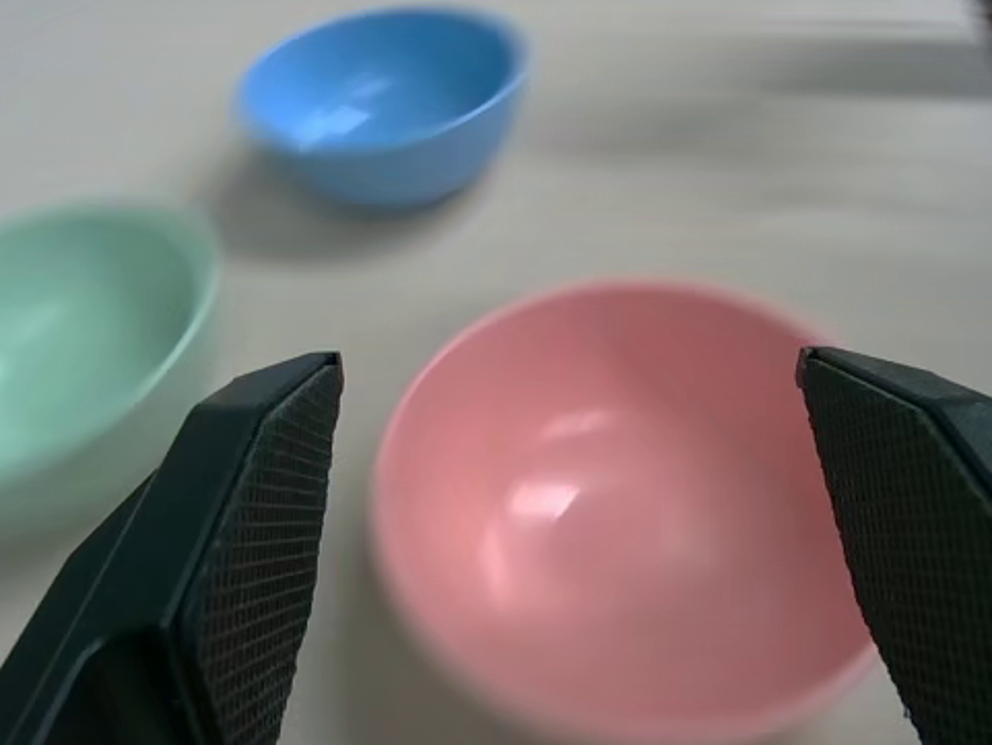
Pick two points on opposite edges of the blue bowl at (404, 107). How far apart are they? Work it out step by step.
Physical span ≈ 12.3 cm
Endpoints: (240, 107), (514, 107)
Span in the image = 514 - 240 = 274 px
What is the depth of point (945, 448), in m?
0.070
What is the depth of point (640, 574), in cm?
22.6
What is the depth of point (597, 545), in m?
0.234
